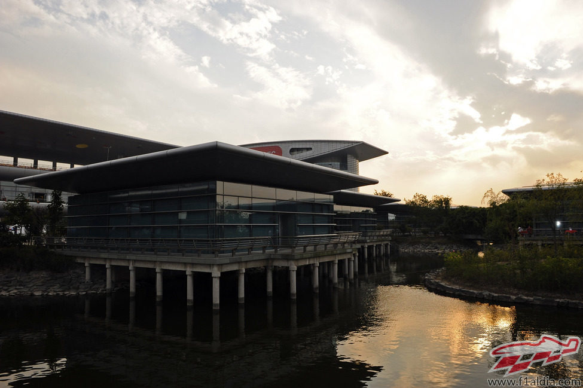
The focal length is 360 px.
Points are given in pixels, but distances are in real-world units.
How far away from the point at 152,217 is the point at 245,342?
1632cm

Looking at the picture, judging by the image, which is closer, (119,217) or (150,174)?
(150,174)

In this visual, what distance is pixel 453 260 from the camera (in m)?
32.3

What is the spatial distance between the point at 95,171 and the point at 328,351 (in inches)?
881

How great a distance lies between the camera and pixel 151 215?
29516 mm

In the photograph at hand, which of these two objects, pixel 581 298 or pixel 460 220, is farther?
pixel 460 220

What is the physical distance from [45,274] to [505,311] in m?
35.5

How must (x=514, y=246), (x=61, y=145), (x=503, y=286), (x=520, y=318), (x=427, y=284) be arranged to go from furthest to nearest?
1. (x=61, y=145)
2. (x=514, y=246)
3. (x=427, y=284)
4. (x=503, y=286)
5. (x=520, y=318)

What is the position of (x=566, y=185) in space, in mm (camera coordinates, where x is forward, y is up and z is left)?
(37531, 874, -28704)

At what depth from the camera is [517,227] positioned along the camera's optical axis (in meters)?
56.7

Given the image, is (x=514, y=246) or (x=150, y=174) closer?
(x=150, y=174)

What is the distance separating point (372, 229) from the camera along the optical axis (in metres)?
66.4

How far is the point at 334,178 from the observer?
32.7 metres

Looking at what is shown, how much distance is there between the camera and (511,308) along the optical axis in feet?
73.4

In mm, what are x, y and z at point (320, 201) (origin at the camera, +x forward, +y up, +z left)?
(35812, -774, -2858)

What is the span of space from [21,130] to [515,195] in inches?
2807

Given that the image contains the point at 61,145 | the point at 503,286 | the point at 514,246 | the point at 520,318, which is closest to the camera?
the point at 520,318

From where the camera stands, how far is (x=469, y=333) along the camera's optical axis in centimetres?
1741

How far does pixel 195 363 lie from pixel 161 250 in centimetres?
1485

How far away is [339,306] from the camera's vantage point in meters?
24.3

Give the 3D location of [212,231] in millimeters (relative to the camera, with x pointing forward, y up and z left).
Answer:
(25312, -2651, 5555)

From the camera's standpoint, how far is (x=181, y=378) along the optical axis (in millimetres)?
12875

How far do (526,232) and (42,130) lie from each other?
2802 inches
